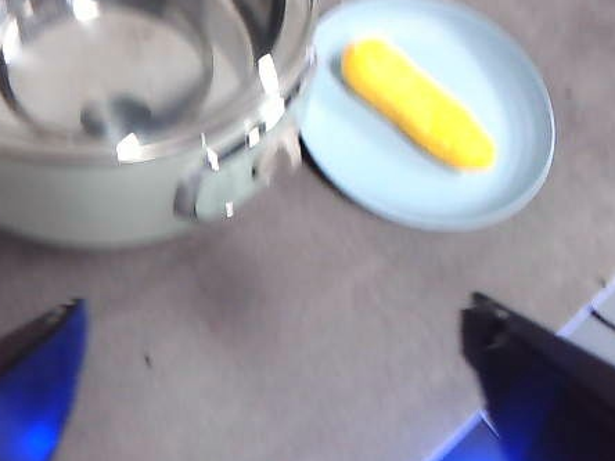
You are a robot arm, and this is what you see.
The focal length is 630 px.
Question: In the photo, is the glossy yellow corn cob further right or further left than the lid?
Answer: right

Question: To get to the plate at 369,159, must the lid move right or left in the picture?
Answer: right

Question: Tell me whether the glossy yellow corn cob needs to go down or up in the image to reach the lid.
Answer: up

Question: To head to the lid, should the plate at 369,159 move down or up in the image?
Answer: up

